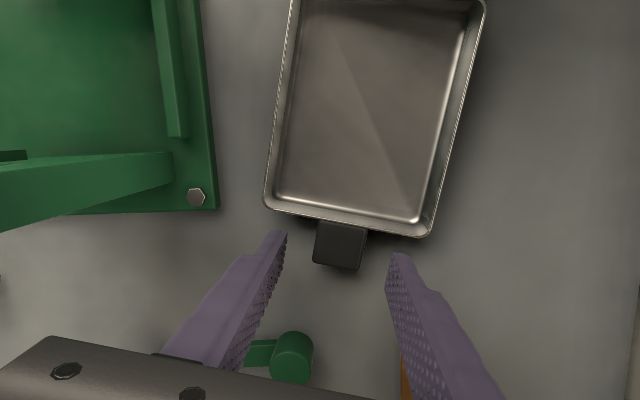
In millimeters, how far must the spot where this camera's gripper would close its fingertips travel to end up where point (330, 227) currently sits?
24

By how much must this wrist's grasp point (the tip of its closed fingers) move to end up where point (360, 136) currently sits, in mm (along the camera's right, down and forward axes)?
(17, -78, 27)

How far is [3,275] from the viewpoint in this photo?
0.27 metres

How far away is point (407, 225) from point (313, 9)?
152mm

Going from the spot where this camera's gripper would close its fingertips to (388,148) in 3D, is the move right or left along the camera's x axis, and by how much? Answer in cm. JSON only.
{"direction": "right", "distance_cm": 3.6}

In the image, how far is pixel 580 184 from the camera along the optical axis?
23.1cm

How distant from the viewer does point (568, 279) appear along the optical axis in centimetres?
24.3

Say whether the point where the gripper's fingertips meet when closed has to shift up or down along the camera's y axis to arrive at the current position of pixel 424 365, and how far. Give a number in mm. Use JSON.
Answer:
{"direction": "down", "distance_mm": 20}

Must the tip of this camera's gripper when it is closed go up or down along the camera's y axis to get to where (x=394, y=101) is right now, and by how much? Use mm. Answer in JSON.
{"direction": "up", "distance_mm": 100}

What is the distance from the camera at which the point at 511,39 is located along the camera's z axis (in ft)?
0.71

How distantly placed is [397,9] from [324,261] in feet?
0.54

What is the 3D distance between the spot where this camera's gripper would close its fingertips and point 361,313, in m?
0.08

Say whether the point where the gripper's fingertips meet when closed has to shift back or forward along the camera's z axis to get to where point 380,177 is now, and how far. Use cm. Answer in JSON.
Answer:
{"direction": "forward", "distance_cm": 3.2}

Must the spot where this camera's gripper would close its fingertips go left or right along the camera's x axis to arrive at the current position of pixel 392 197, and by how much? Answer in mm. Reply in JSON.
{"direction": "right", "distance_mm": 40}

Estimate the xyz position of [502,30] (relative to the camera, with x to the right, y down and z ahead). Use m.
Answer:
(0.113, -0.105, 0.216)

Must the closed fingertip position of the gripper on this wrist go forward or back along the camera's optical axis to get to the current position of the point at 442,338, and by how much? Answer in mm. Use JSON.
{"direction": "back", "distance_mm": 87}

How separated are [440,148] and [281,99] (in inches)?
4.14

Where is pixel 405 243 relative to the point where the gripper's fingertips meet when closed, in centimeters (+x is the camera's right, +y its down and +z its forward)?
(5.1, -0.5, 4.1)

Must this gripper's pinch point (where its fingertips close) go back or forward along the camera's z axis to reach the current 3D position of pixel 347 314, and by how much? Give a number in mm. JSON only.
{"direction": "forward", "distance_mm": 55}

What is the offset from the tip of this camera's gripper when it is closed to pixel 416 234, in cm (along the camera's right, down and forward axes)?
(5.1, -1.4, 1.4)
